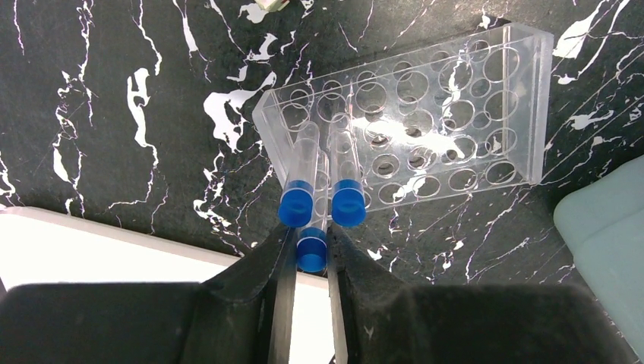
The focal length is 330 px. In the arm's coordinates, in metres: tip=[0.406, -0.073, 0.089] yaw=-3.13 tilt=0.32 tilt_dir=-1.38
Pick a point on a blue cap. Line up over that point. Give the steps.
Blue cap: pixel (311, 246)
Spot straight below the gripper: (310, 224)
Error right in the picture ~ 0.002 m
Error up in the picture ~ 0.006 m (measured in the arm's xy plane; from this camera angle, the point appears below the landing spot)
Picture right, in the arm's axes = (cos(yaw), sin(yaw)) = (cos(-3.13), sin(-3.13)) = (-1.000, -0.012)
Picture up, in the arm's axes = (-sin(yaw), cos(yaw)) = (0.012, -1.000)
Move = error right * picture right + error up * picture up = 0.002 * (-1.000, -0.012) + 0.006 * (0.012, -1.000) = (-0.002, -0.006) m
New position = tip + move = (0.406, -0.073) + (-0.002, -0.006) = (0.404, -0.079) m
Distance to move = sqrt((-0.002)**2 + (-0.006)**2) = 0.006 m
Lined up to begin with (within 0.02 m)? 0.006 < 0.02, so yes
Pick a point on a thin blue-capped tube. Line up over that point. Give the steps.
Thin blue-capped tube: pixel (296, 202)
Spot straight below the gripper: (310, 224)
Error right in the picture ~ -0.005 m
Error up in the picture ~ 0.019 m
Picture right, in the arm's axes = (cos(yaw), sin(yaw)) = (cos(-3.13), sin(-3.13)) = (-1.000, -0.012)
Picture up, in the arm's axes = (-sin(yaw), cos(yaw)) = (0.012, -1.000)
Move = error right * picture right + error up * picture up = -0.005 * (-1.000, -0.012) + 0.019 * (0.012, -1.000) = (0.005, -0.019) m
New position = tip + move = (0.406, -0.073) + (0.005, -0.019) = (0.411, -0.092) m
Distance to move = sqrt(0.005**2 + (-0.019)**2) = 0.01965 m
Lined up to begin with (within 0.02 m)? 0.01965 < 0.02, so yes
